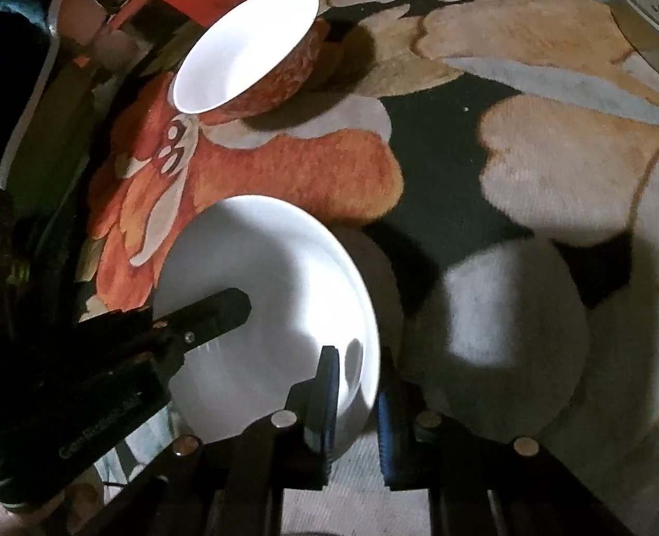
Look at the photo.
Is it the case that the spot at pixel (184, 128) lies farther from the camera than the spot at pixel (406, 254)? Yes.
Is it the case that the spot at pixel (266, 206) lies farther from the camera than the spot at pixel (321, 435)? Yes.
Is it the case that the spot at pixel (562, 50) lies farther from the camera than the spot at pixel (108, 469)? No.
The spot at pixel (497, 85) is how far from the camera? Approx. 136 mm.
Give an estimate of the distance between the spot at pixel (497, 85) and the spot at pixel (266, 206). Approx. 138 mm.
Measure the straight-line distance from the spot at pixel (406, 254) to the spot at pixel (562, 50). Approx. 165 mm.
